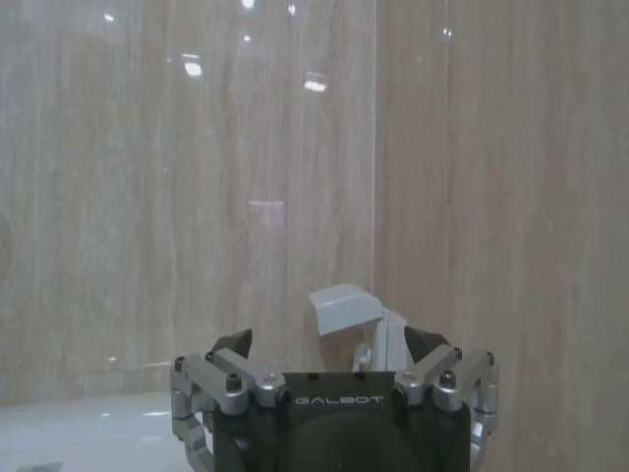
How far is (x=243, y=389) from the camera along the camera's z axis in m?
0.12

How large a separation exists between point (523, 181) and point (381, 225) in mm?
300

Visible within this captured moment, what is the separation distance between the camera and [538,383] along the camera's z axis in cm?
24.7

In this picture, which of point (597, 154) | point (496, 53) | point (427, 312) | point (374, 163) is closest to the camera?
point (597, 154)

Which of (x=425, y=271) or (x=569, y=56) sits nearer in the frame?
(x=569, y=56)

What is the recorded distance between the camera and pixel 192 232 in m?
0.50

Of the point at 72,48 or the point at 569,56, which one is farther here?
the point at 72,48

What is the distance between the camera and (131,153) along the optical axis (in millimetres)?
492

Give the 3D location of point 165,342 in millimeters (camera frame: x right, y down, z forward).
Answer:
(-234, 113, 487)

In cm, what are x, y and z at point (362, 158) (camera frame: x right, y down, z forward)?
(7.8, -11.5, 57.0)

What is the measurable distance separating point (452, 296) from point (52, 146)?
0.58 metres

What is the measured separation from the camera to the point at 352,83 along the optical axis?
57.6 centimetres

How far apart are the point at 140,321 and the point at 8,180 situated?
0.775ft

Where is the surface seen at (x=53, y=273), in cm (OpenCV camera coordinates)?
(-38.9, 3.2, 46.3)

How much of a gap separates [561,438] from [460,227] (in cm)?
16.6

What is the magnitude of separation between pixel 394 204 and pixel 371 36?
256 millimetres

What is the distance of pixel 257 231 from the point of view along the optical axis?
1.721 ft

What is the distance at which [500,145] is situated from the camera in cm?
28.8

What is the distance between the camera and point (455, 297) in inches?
13.85

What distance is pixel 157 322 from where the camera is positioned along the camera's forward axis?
485mm

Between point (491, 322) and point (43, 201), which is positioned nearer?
point (491, 322)

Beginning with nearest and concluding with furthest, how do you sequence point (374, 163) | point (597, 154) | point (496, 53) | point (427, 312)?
point (597, 154)
point (496, 53)
point (427, 312)
point (374, 163)

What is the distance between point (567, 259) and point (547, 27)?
0.440 feet
